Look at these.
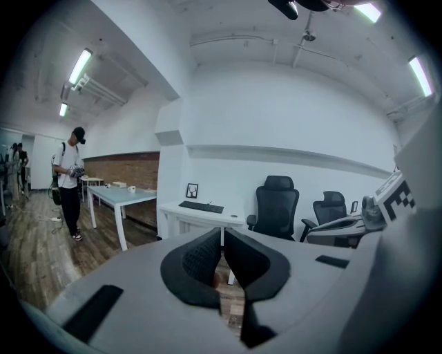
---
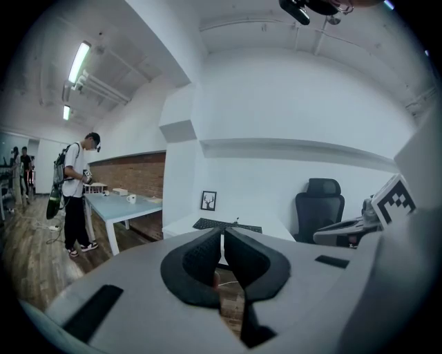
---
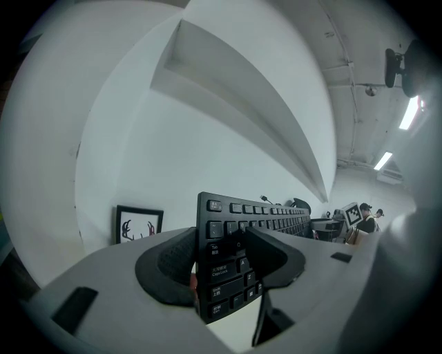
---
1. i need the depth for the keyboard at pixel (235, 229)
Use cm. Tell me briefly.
The depth of the keyboard at pixel (235, 229) is 10.9 centimetres.
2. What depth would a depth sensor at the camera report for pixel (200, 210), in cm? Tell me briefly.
By my estimate, pixel (200, 210) is 10.2 centimetres from the camera.
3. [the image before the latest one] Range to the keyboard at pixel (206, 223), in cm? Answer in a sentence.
The distance from the camera to the keyboard at pixel (206, 223) is 66.7 centimetres.
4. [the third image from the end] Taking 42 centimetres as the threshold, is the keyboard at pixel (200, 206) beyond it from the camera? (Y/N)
Y.
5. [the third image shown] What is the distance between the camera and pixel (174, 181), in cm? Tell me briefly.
Looking through the camera, pixel (174, 181) is about 41.3 centimetres away.
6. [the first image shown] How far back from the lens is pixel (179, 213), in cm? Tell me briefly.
Looking through the camera, pixel (179, 213) is about 84.0 centimetres away.
